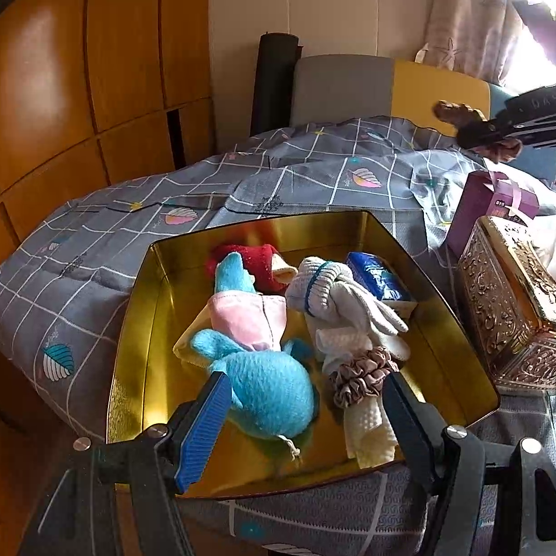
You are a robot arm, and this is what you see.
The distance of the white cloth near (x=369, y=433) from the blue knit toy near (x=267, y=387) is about 7.9 centimetres.
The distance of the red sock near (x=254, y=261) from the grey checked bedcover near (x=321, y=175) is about 31.6 centimetres.
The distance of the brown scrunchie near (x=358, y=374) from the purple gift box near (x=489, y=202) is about 27.4 centimetres.
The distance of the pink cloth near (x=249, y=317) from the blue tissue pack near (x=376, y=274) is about 13.2 centimetres.
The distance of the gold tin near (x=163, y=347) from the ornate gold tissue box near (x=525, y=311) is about 32.7 centimetres.
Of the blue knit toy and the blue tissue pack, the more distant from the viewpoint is the blue tissue pack.
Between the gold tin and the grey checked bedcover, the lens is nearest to the gold tin.
